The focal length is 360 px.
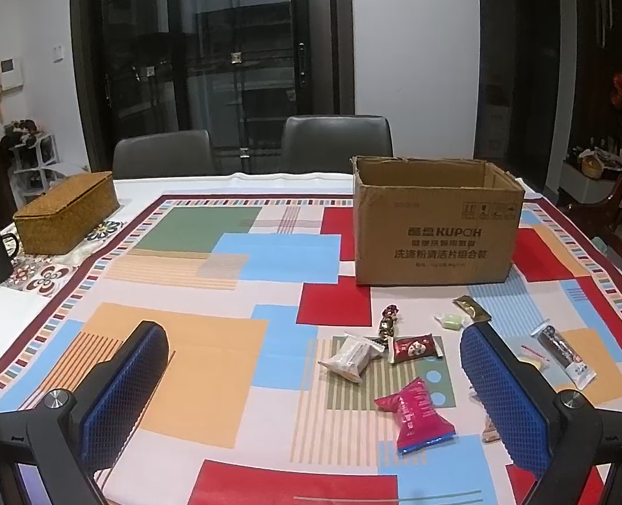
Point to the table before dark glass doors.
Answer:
(280, 317)

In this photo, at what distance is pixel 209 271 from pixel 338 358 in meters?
0.284

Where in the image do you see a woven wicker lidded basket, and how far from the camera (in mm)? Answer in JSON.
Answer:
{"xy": [66, 219], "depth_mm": 608}

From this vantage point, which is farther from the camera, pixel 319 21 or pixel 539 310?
pixel 319 21

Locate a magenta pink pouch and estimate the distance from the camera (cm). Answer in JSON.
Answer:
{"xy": [415, 415], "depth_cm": 28.9}

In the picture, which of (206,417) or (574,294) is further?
(574,294)

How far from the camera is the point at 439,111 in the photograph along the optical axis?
1474mm

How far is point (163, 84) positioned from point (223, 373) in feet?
5.938

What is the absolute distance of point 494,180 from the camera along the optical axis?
50.7cm

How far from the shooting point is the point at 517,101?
2977mm

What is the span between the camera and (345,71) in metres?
1.442

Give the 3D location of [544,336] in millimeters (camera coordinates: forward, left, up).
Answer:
(366, -290, -111)

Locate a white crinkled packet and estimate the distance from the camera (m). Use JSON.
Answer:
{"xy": [350, 358], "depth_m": 0.361}

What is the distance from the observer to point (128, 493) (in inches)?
9.32

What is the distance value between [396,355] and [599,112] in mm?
2827

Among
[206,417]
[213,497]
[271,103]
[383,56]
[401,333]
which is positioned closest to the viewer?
[213,497]

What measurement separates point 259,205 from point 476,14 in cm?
135.8

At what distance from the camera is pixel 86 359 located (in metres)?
0.380

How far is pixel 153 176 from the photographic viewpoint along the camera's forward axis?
104.7 centimetres

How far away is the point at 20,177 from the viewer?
67.34 inches

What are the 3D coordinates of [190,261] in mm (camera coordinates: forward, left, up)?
(580, 205, -18)
